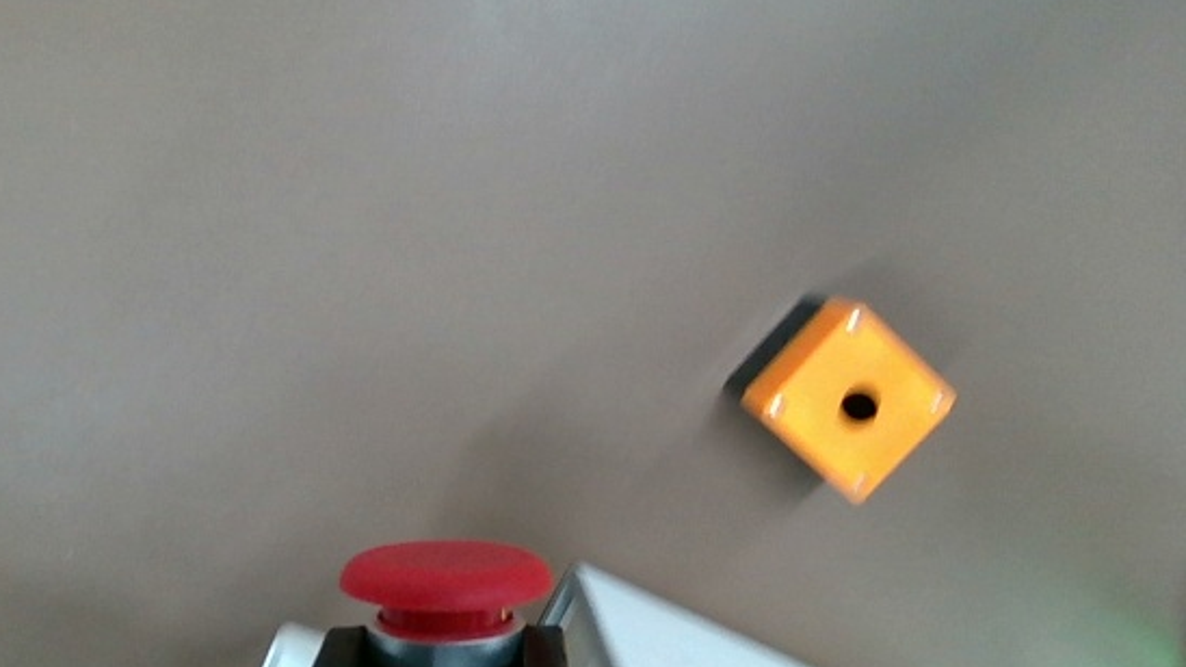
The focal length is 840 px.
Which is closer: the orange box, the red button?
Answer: the red button
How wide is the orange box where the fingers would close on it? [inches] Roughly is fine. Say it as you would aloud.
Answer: four inches
